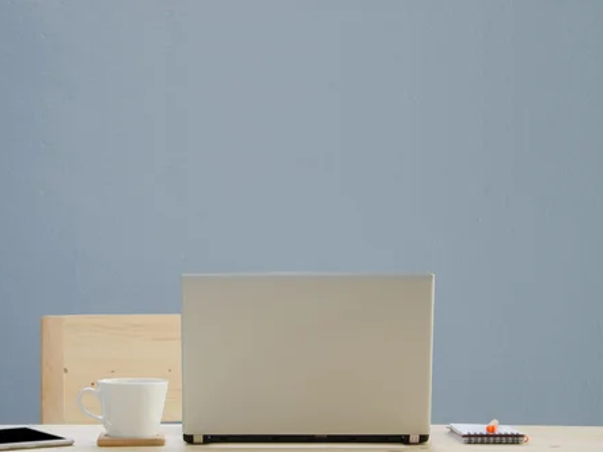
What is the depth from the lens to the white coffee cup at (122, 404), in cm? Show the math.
Opposite edges: (77, 402), (165, 402)
True size across the view ≈ 12.5 cm
Apparent size = 165 − 77 = 88 px
Focal length ≈ 1830 px
Depth = focal length × true size / apparent size = 1830 × 12.5 / 88 = 259.9 cm
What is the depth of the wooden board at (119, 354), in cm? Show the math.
Opposite edges: (40, 371), (181, 371)
True size across the view ≈ 24.1 cm
Apparent size = 181 − 40 = 141 px
Depth = focal length × true size / apparent size = 1830 × 24.1 / 141 = 312.8 cm
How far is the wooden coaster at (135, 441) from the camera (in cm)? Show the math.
Opposite edges: (96, 440), (165, 440)
True size across the view ≈ 9.7 cm
Apparent size = 165 − 96 = 69 px
Depth = focal length × true size / apparent size = 1830 × 9.7 / 69 = 257.3 cm
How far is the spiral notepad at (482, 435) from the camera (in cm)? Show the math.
Opposite edges: (451, 432), (524, 433)
True size across the view ≈ 10.6 cm
Apparent size = √((524 − 451)² + (433 − 432)²) = 73 px
Depth = focal length × true size / apparent size = 1830 × 10.6 / 73 = 265.7 cm
